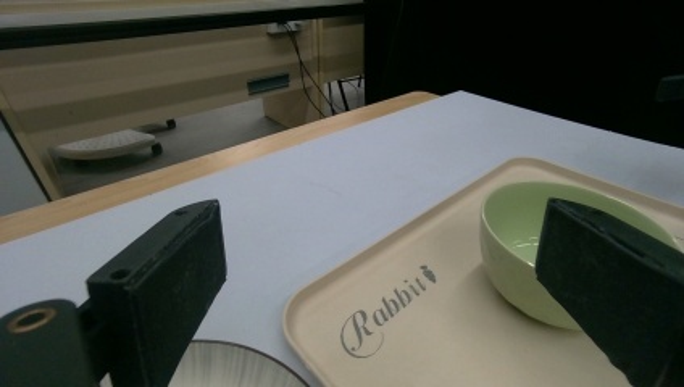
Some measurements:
Query: Which sits in front relative to the camera, the spot at [71, 147] or the spot at [120, 44]? Answer in a sentence.
Result: The spot at [71, 147] and the spot at [120, 44] differ in depth, and the closer of them is the spot at [120, 44].
Query: closer one? the spot at [189, 166] / the spot at [326, 208]
Answer in a sentence.
Result: Comparing the spot at [189, 166] with the spot at [326, 208], the nearer to the camera is the spot at [326, 208].
Query: Which is closer: the spot at [375, 228], the spot at [565, 326]? Answer in a sentence.
Result: Of the spot at [375, 228] and the spot at [565, 326], the camera is closer to the spot at [565, 326].
Query: Need depth of the spot at [220, 302] from the camera. Answer in a sentence.
Result: The depth at the spot at [220, 302] is 26.3 cm.
